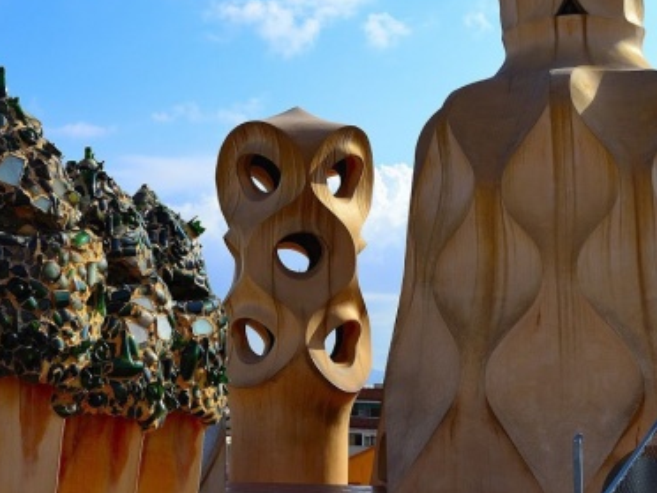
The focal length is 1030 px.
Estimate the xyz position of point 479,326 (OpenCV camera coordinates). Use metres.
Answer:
(2.05, 1.08, 14.02)

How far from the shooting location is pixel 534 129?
1408cm

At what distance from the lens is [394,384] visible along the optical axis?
1501cm

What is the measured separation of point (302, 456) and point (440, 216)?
535 cm

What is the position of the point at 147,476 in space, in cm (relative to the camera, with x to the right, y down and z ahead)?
(-109, 138, 621)

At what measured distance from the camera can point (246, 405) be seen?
17815 millimetres

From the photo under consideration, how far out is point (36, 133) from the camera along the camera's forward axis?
5386 millimetres

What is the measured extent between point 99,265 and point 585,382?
9196 mm

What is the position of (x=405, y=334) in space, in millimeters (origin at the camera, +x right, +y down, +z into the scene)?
(1130, 1297, 15189)

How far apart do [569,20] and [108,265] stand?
11.6 meters

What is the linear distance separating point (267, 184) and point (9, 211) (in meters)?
15.0

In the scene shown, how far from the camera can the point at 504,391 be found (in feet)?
44.1

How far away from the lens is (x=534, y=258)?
1389 cm

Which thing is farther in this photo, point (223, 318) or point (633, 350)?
point (633, 350)

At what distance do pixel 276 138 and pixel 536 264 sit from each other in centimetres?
611

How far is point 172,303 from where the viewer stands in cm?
592

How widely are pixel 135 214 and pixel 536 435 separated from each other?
28.2 ft

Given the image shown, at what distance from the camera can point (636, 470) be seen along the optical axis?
14058 millimetres

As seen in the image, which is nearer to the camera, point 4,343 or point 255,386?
point 4,343

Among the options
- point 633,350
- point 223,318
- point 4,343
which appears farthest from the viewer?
point 633,350

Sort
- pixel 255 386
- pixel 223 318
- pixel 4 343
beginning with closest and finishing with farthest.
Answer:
pixel 4 343 < pixel 223 318 < pixel 255 386

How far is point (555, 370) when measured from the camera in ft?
43.8

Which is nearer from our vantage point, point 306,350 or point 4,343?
point 4,343
